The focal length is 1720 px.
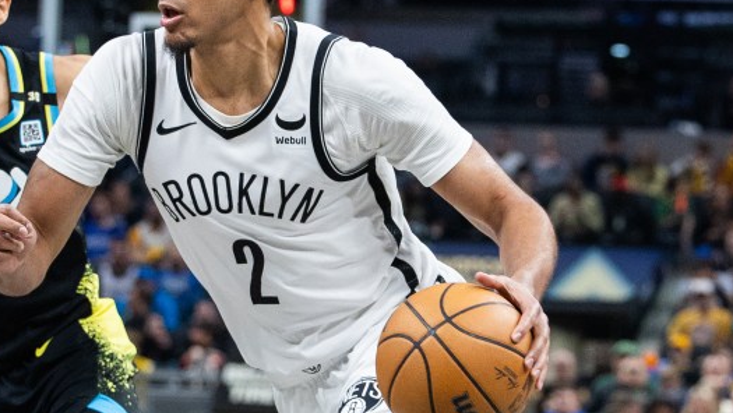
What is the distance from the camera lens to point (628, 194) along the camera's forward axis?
19.2 m

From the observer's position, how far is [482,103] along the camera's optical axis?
22739mm

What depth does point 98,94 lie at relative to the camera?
15.4ft

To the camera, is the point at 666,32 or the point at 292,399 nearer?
the point at 292,399

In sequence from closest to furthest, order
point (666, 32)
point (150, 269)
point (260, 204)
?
1. point (260, 204)
2. point (150, 269)
3. point (666, 32)

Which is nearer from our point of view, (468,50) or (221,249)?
(221,249)

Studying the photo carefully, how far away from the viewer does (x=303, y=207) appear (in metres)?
4.70

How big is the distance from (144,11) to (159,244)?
4981 millimetres

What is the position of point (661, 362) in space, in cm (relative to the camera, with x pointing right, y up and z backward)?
(270, -143, -1597)

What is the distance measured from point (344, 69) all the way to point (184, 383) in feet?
35.6

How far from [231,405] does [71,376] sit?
690cm

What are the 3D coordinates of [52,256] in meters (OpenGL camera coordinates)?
(-0.86, -0.14, -4.69)

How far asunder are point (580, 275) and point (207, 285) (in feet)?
46.5

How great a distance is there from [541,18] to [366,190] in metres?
19.9

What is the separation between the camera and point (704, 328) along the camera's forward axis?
52.0 ft

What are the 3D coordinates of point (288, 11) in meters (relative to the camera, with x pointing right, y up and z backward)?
(-0.57, 1.41, -12.46)

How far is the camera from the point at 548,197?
19440mm

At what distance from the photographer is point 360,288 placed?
190 inches

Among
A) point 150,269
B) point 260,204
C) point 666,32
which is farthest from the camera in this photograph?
point 666,32

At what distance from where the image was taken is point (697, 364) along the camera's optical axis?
1510cm

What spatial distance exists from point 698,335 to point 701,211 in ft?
11.6

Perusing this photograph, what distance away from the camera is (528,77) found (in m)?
23.5

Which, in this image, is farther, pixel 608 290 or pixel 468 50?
pixel 468 50
